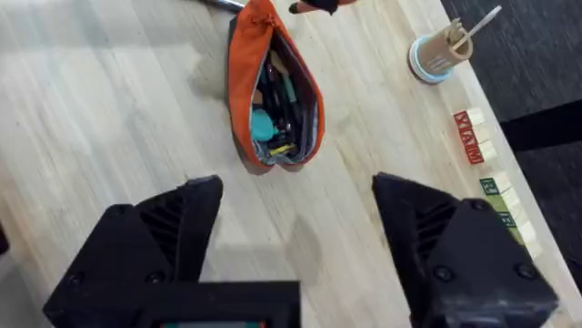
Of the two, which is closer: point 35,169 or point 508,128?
point 35,169

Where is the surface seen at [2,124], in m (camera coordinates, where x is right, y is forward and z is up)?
(-0.334, 0.379, 0.040)

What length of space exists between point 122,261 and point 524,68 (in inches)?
89.85

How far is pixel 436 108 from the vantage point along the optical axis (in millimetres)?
564

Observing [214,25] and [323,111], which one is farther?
[214,25]

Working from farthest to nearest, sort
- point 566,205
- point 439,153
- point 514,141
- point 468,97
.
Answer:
point 566,205, point 514,141, point 468,97, point 439,153

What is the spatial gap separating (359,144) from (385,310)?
24.5cm

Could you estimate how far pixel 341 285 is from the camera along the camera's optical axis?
0.47 meters

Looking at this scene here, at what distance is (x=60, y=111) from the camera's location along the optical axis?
399 millimetres

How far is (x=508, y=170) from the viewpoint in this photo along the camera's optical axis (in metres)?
0.59

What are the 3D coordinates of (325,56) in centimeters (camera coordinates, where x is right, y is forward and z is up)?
(4.7, 51.6, 16.0)

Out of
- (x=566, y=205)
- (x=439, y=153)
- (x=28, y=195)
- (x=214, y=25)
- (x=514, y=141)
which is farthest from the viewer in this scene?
(x=566, y=205)

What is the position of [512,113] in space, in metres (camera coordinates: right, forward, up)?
(1.172, 1.789, 0.246)

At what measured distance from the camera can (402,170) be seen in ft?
1.72

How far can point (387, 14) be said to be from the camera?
564mm

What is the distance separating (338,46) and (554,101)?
198.5 centimetres

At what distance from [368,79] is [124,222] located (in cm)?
46.8

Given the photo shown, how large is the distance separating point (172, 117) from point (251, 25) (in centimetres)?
15.5

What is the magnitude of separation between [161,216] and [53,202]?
0.33 meters

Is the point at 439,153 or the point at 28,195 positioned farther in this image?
the point at 439,153

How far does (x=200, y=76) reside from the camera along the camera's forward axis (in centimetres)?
45.4

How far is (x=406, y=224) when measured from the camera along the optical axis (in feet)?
0.45

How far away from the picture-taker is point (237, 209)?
0.44 metres
